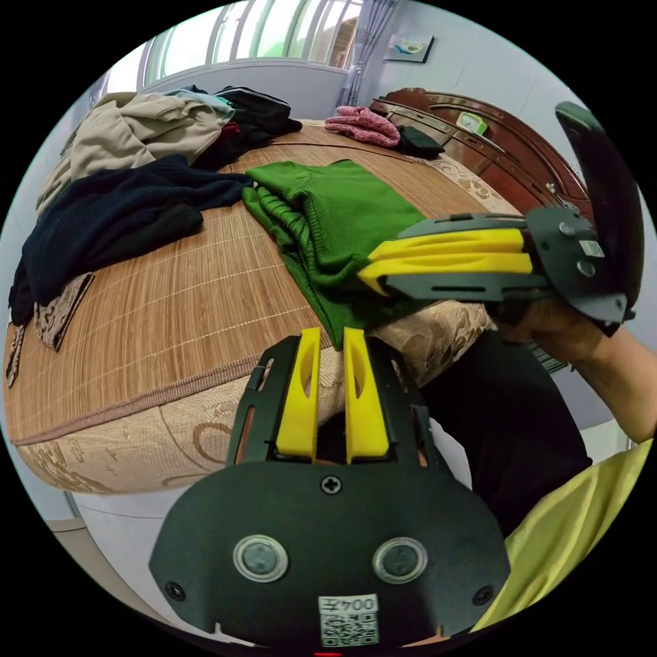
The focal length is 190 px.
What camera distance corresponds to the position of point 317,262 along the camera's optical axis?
0.247 metres

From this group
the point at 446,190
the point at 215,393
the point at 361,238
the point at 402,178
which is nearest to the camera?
the point at 215,393

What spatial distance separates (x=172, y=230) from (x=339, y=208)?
310 millimetres

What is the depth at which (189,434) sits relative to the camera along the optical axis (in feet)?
0.565

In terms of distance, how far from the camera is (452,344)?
316 mm

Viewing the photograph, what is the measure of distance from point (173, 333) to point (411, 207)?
1.691ft

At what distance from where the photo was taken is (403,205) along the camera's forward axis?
360mm

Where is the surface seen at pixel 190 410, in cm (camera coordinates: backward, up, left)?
(-17.7, -8.6, 16.0)

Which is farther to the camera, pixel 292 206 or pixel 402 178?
pixel 402 178

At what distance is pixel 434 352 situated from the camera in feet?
0.968

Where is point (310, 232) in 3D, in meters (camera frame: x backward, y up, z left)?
(-0.252, 0.147, 0.029)

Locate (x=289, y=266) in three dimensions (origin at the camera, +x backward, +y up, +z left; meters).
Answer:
(-0.277, 0.104, 0.061)

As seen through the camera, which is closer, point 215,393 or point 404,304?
point 215,393

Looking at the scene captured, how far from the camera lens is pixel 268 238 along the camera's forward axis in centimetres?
31.0

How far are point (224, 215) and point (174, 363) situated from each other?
316mm

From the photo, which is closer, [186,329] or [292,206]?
[186,329]

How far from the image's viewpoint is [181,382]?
180 mm

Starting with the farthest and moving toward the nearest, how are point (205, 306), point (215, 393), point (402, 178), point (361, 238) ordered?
point (402, 178), point (361, 238), point (205, 306), point (215, 393)

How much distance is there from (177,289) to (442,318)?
1.411ft

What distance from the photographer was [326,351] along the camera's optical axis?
22.7 centimetres

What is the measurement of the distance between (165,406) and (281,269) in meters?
0.248

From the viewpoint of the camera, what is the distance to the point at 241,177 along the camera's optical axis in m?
0.371

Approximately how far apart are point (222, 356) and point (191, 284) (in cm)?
13.2
